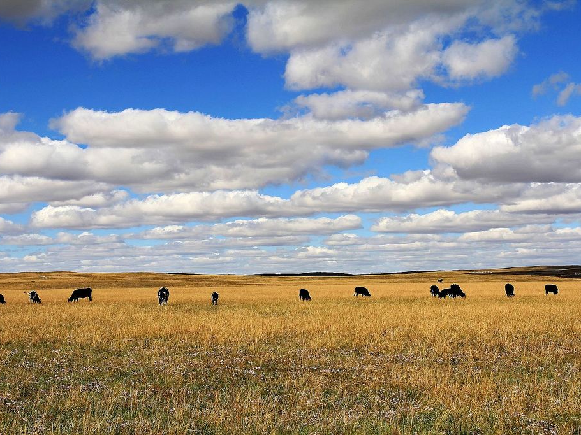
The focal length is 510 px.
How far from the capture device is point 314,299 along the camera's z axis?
41817 mm

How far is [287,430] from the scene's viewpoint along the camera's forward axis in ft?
24.3

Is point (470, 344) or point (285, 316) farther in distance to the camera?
point (285, 316)

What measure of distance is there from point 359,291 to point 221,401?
3910 centimetres

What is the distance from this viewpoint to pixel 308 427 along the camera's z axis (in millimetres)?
7567

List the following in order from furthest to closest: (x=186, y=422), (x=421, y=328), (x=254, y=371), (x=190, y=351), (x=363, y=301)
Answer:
(x=363, y=301) → (x=421, y=328) → (x=190, y=351) → (x=254, y=371) → (x=186, y=422)

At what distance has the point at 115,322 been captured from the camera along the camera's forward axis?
2237cm

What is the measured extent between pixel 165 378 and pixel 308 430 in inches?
187

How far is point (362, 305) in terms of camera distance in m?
33.3

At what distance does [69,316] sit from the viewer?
999 inches

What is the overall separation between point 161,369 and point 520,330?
1332cm

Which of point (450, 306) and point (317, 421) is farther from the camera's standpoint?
point (450, 306)

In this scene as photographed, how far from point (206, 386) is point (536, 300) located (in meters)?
32.0

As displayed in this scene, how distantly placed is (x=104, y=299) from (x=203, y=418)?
37.9m

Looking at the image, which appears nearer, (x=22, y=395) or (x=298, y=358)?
(x=22, y=395)

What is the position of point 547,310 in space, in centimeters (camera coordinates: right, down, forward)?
(1359, 494, 2713)

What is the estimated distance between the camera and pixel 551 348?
49.5ft

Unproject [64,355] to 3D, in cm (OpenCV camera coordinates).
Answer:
(-632, 388, 1398)

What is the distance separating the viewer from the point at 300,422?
25.5 feet

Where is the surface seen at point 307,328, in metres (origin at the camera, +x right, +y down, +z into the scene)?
(0.65, 4.24, 19.18)

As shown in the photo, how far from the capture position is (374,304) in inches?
1340

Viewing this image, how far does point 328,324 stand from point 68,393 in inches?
499

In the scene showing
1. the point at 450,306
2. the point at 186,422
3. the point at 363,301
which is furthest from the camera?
the point at 363,301
